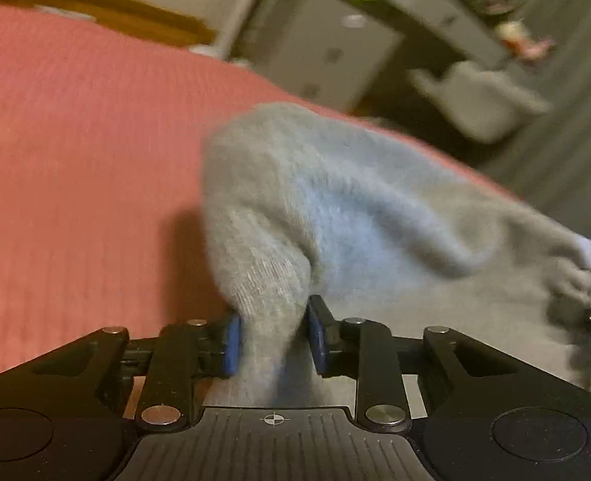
Is it the surface at <412, 97> or the surface at <156, 11> that's farther from the camera? surface at <412, 97>
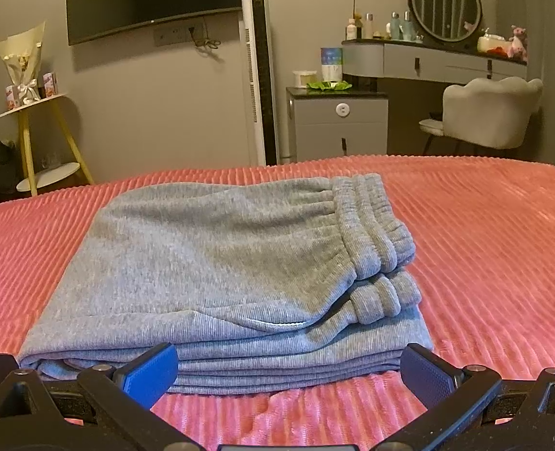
Is it the surface at <502, 154> or the surface at <89, 264> that's farther from the camera? surface at <502, 154>
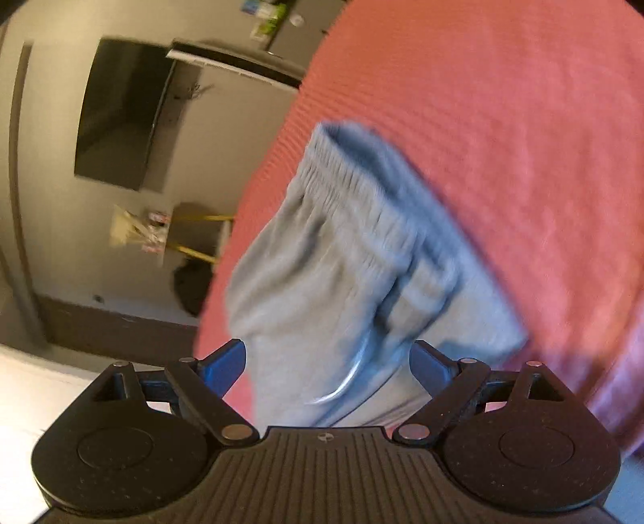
Is it the surface at <384, 133> or the surface at <488, 159> that's farther from the camera? surface at <384, 133>
